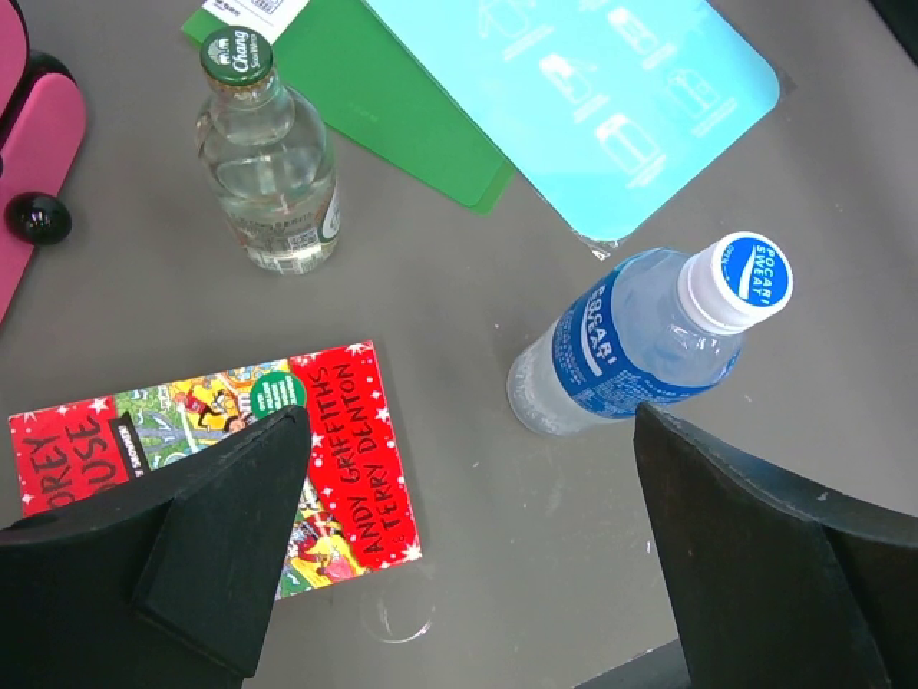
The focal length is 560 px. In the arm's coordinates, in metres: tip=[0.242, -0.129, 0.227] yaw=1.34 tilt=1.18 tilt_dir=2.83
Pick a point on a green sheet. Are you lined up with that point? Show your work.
Green sheet: pixel (389, 101)
Spot straight below the gripper: (416, 477)
Offset right in the picture ≈ -0.028 m
Offset up in the picture ≈ 0.267 m
Picture right, in the arm's axes = (cos(yaw), sin(yaw)) = (cos(1.34), sin(1.34)) = (0.229, 0.973)
Picture up, in the arm's axes = (-sin(yaw), cos(yaw)) = (-0.973, 0.229)
Move = offset right · picture right + offset up · picture up = -0.028 · (0.229, 0.973) + 0.267 · (-0.973, 0.229) = (-0.266, 0.034) m
New position = tip + move = (0.242, -0.129) + (-0.266, 0.034) = (-0.024, -0.095) m
Length of the move = √((-0.266)² + 0.034²) = 0.268 m
Lined up (within 0.02 m)? 0.268 ≥ 0.02, so no
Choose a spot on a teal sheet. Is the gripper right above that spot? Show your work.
Teal sheet: pixel (574, 86)
Spot straight below the gripper: (416, 477)
Offset right in the picture ≈ 0.115 m
Offset up in the picture ≈ 0.297 m
Picture right, in the arm's axes = (cos(yaw), sin(yaw)) = (cos(1.34), sin(1.34)) = (0.229, 0.973)
Picture up, in the arm's axes = (-sin(yaw), cos(yaw)) = (-0.973, 0.229)
Move = offset right · picture right + offset up · picture up = 0.115 · (0.229, 0.973) + 0.297 · (-0.973, 0.229) = (-0.263, 0.180) m
New position = tip + move = (0.242, -0.129) + (-0.263, 0.180) = (-0.021, 0.051) m
Length of the move = √((-0.263)² + 0.180²) = 0.319 m
Lined up (within 0.02 m)? 0.319 ≥ 0.02, so no
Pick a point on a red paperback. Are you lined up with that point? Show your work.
Red paperback: pixel (356, 460)
Spot straight below the gripper: (416, 477)
Offset right in the picture ≈ -0.037 m
Offset up in the picture ≈ 0.008 m
Picture right, in the arm's axes = (cos(yaw), sin(yaw)) = (cos(1.34), sin(1.34)) = (0.229, 0.973)
Picture up, in the arm's axes = (-sin(yaw), cos(yaw)) = (-0.973, 0.229)
Move = offset right · picture right + offset up · picture up = -0.037 · (0.229, 0.973) + 0.008 · (-0.973, 0.229) = (-0.016, -0.034) m
New position = tip + move = (0.242, -0.129) + (-0.016, -0.034) = (0.226, -0.163) m
Length of the move = √((-0.016)² + (-0.034)²) = 0.038 m
Lined up (within 0.02 m)? 0.038 ≥ 0.02, so no
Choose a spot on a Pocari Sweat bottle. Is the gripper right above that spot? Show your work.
Pocari Sweat bottle: pixel (646, 338)
Spot straight below the gripper: (416, 477)
Offset right in the picture ≈ 0.074 m
Offset up in the picture ≈ 0.040 m
Picture right, in the arm's axes = (cos(yaw), sin(yaw)) = (cos(1.34), sin(1.34)) = (0.229, 0.973)
Picture up, in the arm's axes = (-sin(yaw), cos(yaw)) = (-0.973, 0.229)
Move = offset right · picture right + offset up · picture up = 0.074 · (0.229, 0.973) + 0.040 · (-0.973, 0.229) = (-0.022, 0.081) m
New position = tip + move = (0.242, -0.129) + (-0.022, 0.081) = (0.220, -0.048) m
Length of the move = √((-0.022)² + 0.081²) = 0.084 m
Lined up (within 0.02 m)? 0.084 ≥ 0.02, so no
